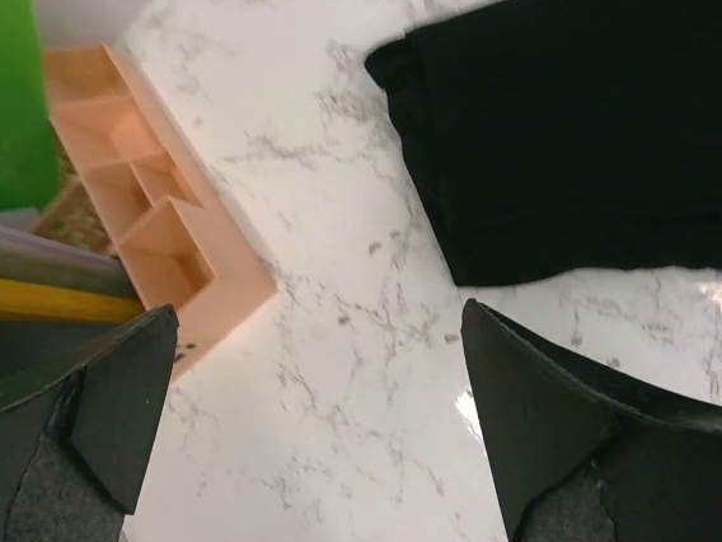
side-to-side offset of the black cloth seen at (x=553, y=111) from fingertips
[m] I'd say 0.157 m right.
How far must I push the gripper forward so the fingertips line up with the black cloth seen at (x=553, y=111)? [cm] The black cloth seen at (x=553, y=111) is 20.3 cm ahead.
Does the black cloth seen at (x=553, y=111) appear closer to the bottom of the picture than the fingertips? No.
